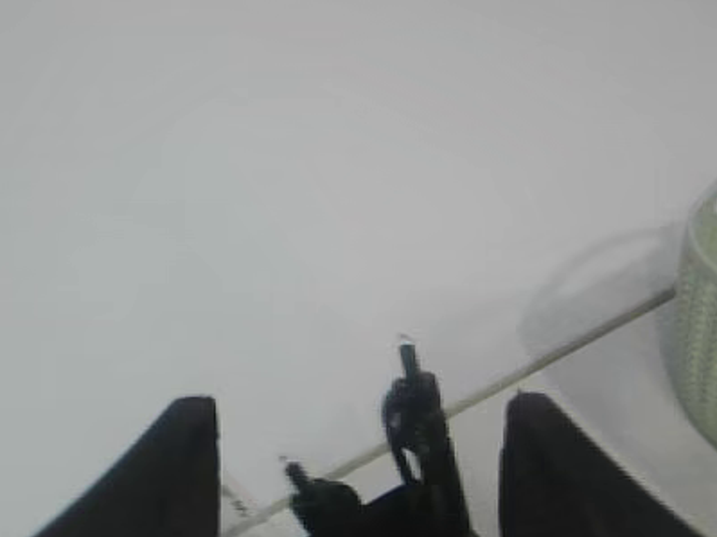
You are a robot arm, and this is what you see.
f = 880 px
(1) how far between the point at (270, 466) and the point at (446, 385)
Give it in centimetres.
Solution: 8.7 centimetres
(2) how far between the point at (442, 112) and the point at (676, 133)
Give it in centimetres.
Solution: 14.2 centimetres
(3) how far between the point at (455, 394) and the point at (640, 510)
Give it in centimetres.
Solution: 30.8 centimetres
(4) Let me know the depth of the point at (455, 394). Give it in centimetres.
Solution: 39.5 centimetres
